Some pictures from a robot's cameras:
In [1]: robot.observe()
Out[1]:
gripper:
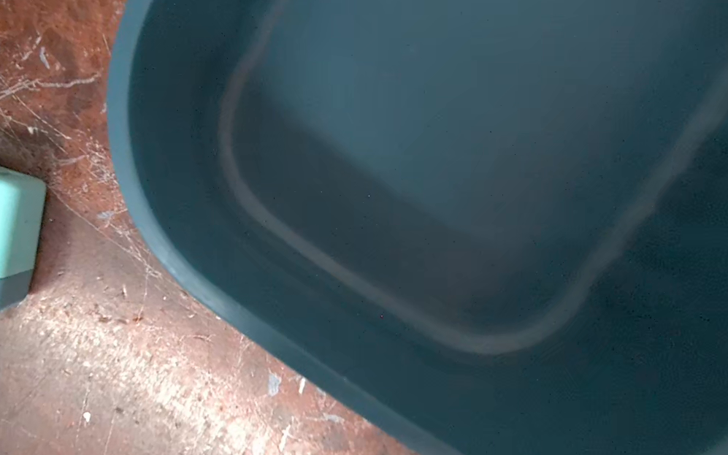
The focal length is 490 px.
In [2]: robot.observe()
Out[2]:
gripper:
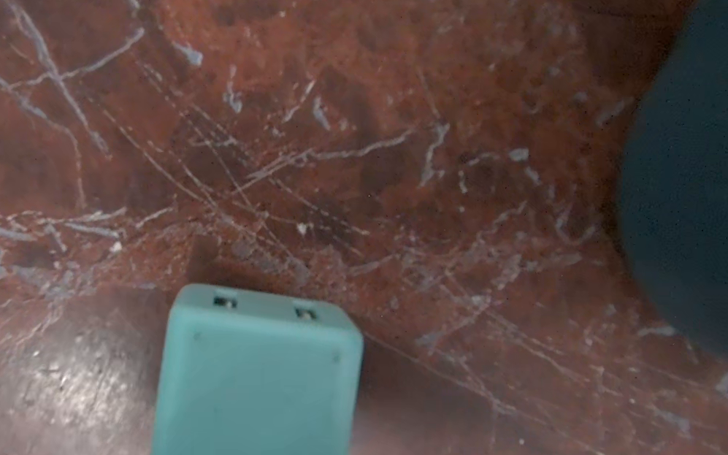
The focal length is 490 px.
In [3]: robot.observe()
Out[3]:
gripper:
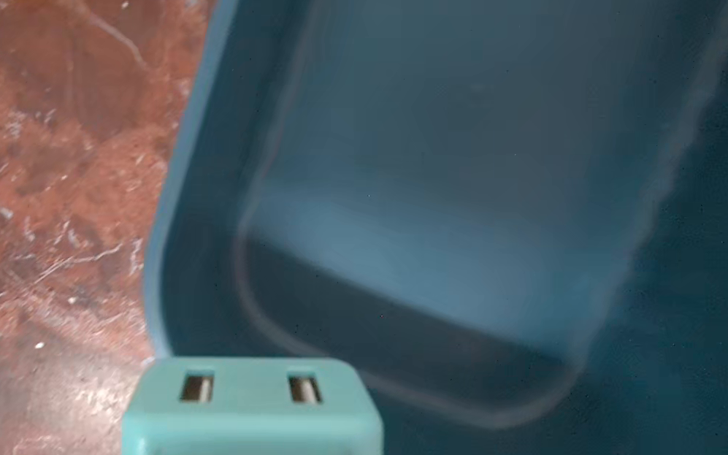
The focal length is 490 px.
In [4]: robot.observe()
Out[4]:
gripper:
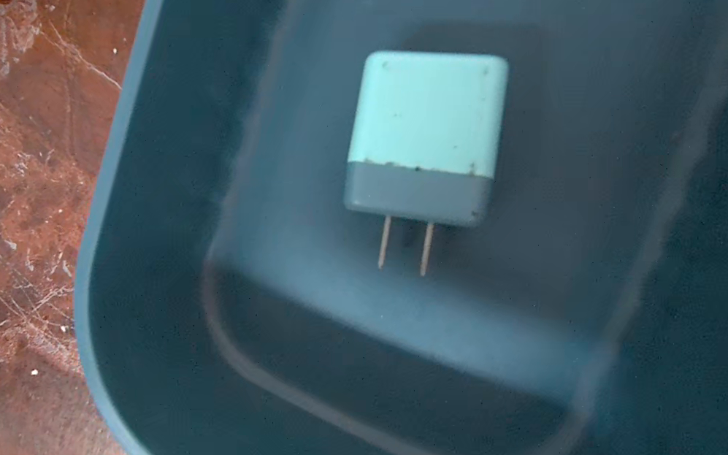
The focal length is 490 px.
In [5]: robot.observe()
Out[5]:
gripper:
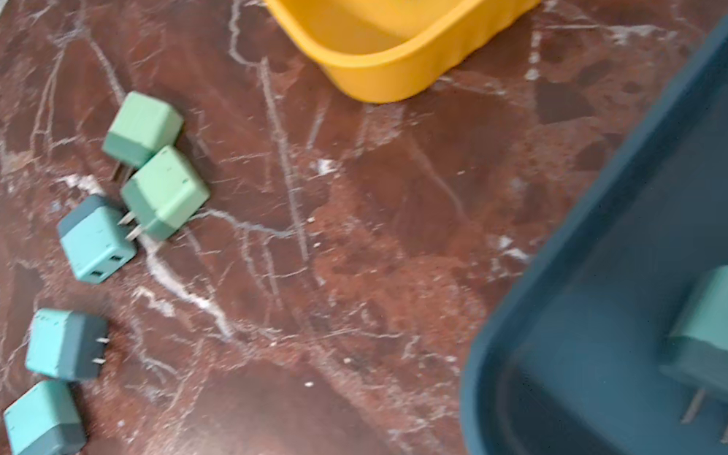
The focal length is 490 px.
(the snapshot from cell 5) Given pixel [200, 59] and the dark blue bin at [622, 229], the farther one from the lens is pixel [200, 59].
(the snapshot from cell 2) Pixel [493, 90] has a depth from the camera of thirteen centimetres.
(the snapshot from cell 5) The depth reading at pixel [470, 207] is twenty-nine centimetres.
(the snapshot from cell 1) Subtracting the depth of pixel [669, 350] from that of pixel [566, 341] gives three centimetres.
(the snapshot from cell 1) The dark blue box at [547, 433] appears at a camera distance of fourteen centimetres.
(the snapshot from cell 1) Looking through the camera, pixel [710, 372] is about fourteen centimetres away.
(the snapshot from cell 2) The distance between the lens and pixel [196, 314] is nine centimetres.
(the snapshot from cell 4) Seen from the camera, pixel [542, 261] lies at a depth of eighteen centimetres.
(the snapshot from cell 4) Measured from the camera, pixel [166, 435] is thirteen centimetres away.
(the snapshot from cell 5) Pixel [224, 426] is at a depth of twenty-eight centimetres.
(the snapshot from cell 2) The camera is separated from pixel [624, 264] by fourteen centimetres.
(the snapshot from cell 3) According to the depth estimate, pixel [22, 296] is nineteen centimetres from the camera.
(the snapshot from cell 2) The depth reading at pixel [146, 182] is eleven centimetres.
